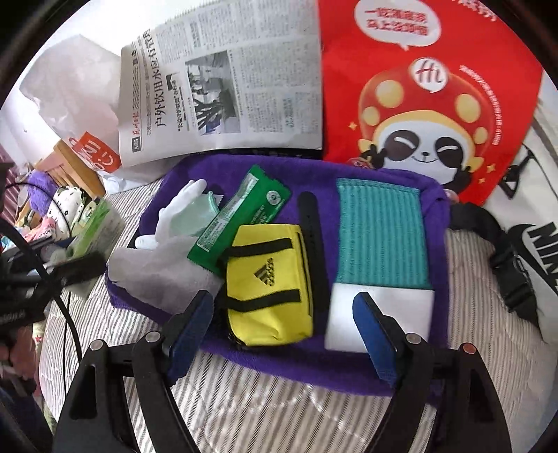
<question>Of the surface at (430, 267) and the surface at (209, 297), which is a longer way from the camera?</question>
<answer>The surface at (430, 267)</answer>
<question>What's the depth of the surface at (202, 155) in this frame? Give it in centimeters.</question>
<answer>26.3 centimeters</answer>
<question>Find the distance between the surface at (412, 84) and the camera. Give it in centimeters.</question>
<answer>12.9 centimeters</answer>
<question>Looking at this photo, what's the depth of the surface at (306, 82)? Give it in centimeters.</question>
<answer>16.7 centimeters</answer>
